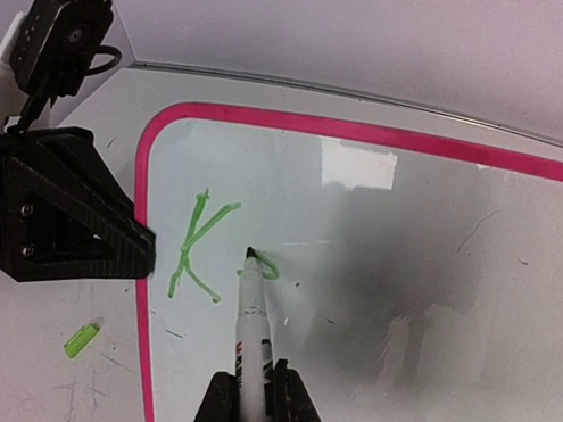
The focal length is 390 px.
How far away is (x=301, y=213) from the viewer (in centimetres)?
13.2

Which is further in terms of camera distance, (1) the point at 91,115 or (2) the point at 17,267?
(1) the point at 91,115

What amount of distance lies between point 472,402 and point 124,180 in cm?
46.9

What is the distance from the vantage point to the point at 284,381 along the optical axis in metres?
0.086

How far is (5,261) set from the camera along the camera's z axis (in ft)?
0.514

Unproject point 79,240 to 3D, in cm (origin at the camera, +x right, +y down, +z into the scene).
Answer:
(-9.8, 1.5, 17.2)

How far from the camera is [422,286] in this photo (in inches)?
4.92

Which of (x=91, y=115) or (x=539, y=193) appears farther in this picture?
(x=91, y=115)

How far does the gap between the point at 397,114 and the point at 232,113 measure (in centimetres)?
42.7

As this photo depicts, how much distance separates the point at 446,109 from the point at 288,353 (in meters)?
0.510

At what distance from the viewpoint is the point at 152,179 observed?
148 mm

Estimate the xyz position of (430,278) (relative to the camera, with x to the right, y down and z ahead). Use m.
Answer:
(0.050, 0.023, 0.123)

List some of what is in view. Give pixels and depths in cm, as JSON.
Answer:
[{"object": "small curved stroke", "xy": [272, 269], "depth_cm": 14.1}, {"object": "white marker", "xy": [253, 315], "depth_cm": 11.4}, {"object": "board", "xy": [444, 259], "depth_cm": 12.0}]

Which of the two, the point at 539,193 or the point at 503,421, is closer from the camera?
the point at 539,193

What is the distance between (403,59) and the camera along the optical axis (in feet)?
1.697

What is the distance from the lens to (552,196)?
10.3 cm

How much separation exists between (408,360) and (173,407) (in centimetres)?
12.2

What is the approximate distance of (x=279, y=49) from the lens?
0.600 metres
